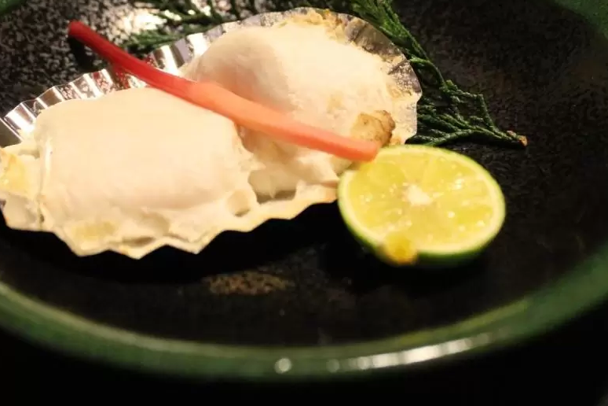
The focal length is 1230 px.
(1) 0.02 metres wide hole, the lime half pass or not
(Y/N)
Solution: N.
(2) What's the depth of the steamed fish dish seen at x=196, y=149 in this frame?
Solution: 0.304 metres.
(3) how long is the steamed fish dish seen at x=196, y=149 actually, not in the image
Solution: 0.108 metres.
